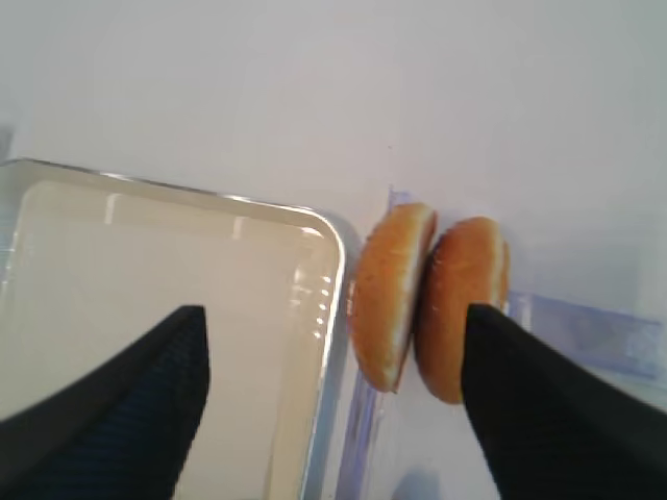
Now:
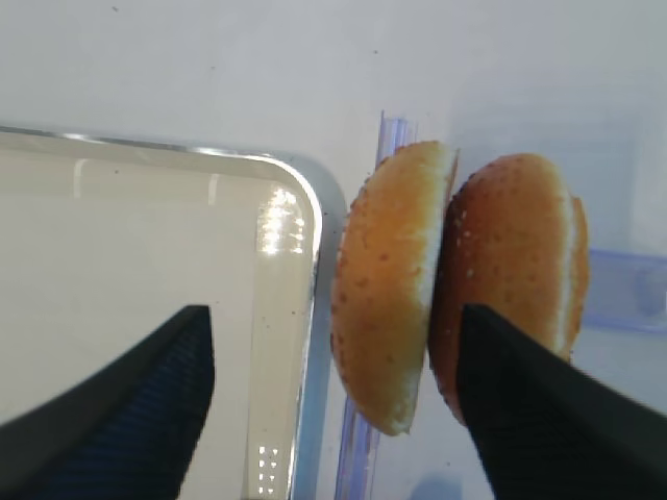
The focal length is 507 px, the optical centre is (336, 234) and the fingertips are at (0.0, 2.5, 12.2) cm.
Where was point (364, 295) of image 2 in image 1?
[370, 284]
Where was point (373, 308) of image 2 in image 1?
[375, 292]
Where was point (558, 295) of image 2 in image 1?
[489, 297]
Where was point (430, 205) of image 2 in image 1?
[413, 235]
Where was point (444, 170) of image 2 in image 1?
[423, 218]
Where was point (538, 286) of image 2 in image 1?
[478, 292]
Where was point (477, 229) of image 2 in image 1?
[444, 258]
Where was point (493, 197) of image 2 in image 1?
[455, 239]
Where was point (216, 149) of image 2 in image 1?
[249, 198]
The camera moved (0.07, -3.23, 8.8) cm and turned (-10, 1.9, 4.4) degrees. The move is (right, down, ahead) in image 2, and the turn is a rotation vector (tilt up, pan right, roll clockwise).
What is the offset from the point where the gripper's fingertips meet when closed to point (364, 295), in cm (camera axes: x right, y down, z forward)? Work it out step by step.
Match in image 1: (370, 284)
Lens distortion: small
Corrected for the turn = (370, 284) rotated by (10, -1.9, -4.4) degrees = (353, 193)
Parallax in y = 193 - 295 = -102 px
Pixels from centre = 193 - 234 = -41 px
Depth = (focal length × move down - pixels from centre × move ahead) / parallax = (507 × (-3.23) - (-41) × 8.8) / (-102) = (-1637.61 - (-360.8)) / (-102) = -1276.81 / (-102) = 12.5 cm
Right of the camera = (x - centre x) × depth / focal length = (364 - 336) × 12.5 / 507 = 0.7 cm
Down from the camera = (y - centre y) × depth / focal length = (295 - 234) × 12.5 / 507 = 1.5 cm
From the fingertips = (right, down, depth) - fingertips = (0.7, 1.5, 12.5) - (0.0, 2.5, 12.2) = (0.7, -1.0, 0.3) cm
Between the fingers? maybe
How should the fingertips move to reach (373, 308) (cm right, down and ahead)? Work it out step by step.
Match in image 1: (375, 292)
Lens distortion: small
Corrected for the turn = (375, 292) rotated by (10, -1.9, -4.4) degrees = (359, 201)
Parallax in y = 201 - 308 = -107 px
Pixels from centre = 201 - 234 = -33 px
Depth = (focal length × move down - pixels from centre × move ahead) / parallax = (507 × (-3.23) - (-33) × 8.8) / (-107) = (-1637.61 - (-290.4)) / (-107) = -1347.21 / (-107) = 12.6 cm
Right of the camera = (x - centre x) × depth / focal length = (373 - 336) × 12.6 / 507 = 0.9 cm
Down from the camera = (y - centre y) × depth / focal length = (308 - 234) × 12.6 / 507 = 1.8 cm
From the fingertips = (right, down, depth) - fingertips = (0.9, 1.8, 12.6) - (0.0, 2.5, 12.2) = (0.9, -0.7, 0.4) cm
Between the fingers? maybe
